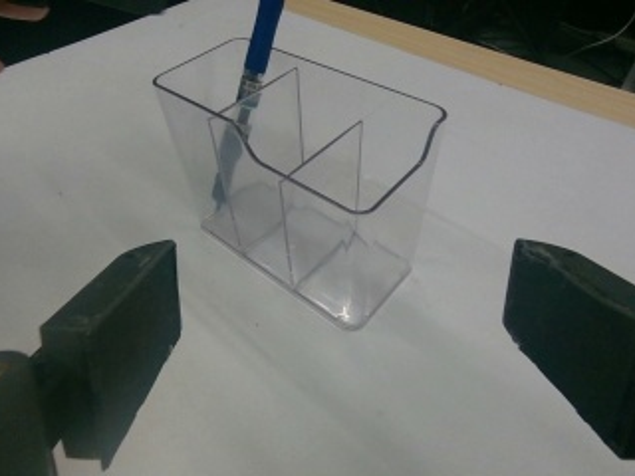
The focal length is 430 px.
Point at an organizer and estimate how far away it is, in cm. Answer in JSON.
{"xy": [334, 213], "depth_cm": 16.8}
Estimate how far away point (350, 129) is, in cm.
20.5
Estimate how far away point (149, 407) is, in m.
0.204
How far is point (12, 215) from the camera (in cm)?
29.9
